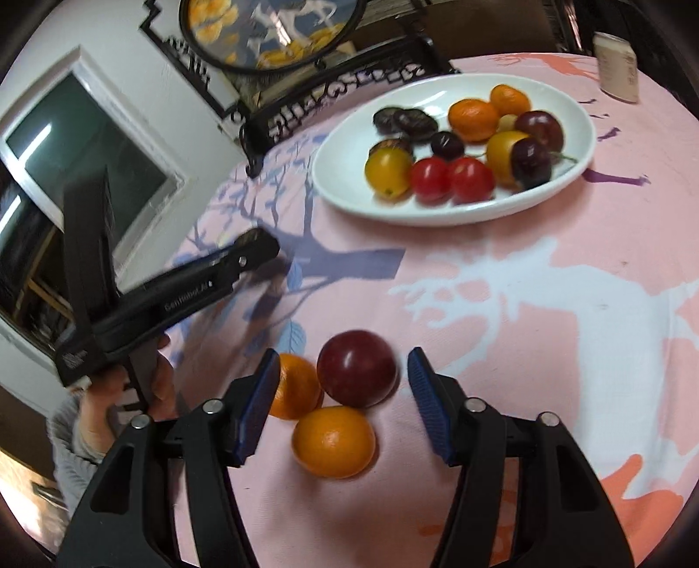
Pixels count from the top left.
Can you estimate how far the spot at column 320, row 488 is from the spot at column 410, row 356 (centimeters)? Round it. Digits only. Answer: 8
What distance separates the spot at column 433, row 143 from the camera (centimeters)? Round it. Digits only. Answer: 17
I'm wondering how far the spot at column 215, row 275 is from the spot at column 345, row 360. Report lengths in centimeters. Round it. Digits only. Answer: 8
